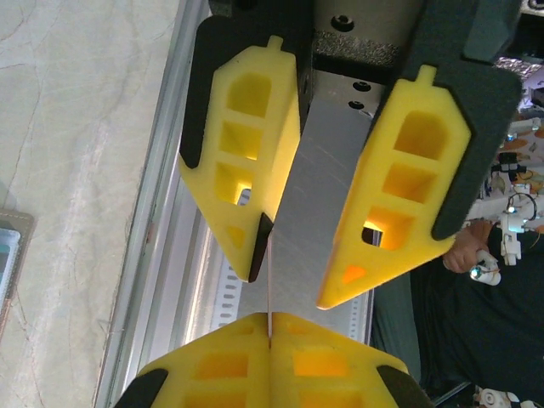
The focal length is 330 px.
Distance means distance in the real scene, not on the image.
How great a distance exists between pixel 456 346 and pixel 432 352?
69 millimetres

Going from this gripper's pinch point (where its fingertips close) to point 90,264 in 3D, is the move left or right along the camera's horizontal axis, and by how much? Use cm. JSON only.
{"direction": "left", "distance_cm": 14.3}

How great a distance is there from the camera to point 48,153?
9.59 inches

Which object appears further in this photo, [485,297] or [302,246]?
[485,297]

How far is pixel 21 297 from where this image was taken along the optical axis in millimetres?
230

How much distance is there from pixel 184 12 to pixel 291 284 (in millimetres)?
373

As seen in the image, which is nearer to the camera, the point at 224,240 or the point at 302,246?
the point at 224,240

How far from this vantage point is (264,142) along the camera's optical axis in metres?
0.087

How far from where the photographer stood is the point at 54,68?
247 millimetres

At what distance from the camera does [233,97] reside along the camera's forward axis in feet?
0.292

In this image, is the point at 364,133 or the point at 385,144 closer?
the point at 385,144

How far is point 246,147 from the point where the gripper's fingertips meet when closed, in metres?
0.053

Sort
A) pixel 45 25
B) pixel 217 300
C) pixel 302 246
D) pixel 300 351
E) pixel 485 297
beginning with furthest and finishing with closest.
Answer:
pixel 485 297
pixel 302 246
pixel 217 300
pixel 45 25
pixel 300 351

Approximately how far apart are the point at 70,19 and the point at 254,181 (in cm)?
26.3

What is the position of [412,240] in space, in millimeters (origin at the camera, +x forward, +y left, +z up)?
(82, -36, -9)

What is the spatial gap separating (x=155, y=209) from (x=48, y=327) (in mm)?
126

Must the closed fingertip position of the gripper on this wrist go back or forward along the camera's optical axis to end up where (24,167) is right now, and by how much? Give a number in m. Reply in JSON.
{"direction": "forward", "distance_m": 0.139}

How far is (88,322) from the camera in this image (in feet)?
0.872

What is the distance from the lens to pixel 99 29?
274 millimetres

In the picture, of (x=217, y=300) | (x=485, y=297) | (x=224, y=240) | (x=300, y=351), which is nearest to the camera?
(x=300, y=351)

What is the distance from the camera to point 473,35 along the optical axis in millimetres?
73

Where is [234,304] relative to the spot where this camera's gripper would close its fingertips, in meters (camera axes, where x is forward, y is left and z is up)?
(0.308, 0.040, -0.084)

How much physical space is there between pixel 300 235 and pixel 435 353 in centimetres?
70.6

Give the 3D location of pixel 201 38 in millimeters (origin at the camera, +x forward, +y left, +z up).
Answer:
(86, 17, 43)

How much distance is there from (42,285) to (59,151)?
99mm

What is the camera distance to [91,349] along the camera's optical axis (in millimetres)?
268

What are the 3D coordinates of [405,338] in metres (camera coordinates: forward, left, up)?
(0.951, -0.398, -0.384)
